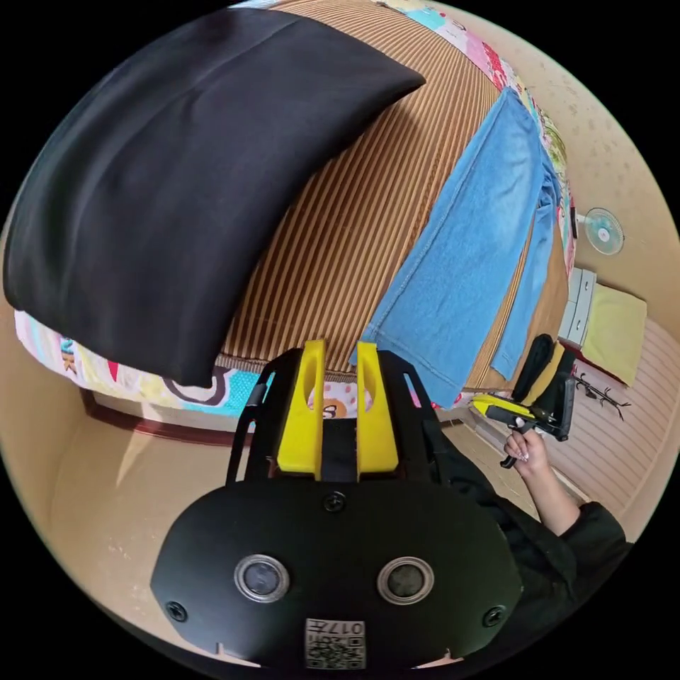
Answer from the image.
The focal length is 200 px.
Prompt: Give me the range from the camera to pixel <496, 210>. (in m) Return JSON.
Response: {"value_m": 0.262}

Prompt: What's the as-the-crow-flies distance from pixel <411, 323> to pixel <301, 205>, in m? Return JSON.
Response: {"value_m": 0.218}

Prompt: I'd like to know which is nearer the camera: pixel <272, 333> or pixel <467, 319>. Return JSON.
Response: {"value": "pixel <272, 333>"}

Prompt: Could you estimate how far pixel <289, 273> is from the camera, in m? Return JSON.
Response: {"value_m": 0.207}

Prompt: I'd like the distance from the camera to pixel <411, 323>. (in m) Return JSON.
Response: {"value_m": 0.288}

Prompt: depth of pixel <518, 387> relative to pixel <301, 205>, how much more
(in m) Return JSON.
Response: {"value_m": 0.529}

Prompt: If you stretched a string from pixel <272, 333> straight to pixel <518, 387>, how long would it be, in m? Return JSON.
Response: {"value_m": 1.054}

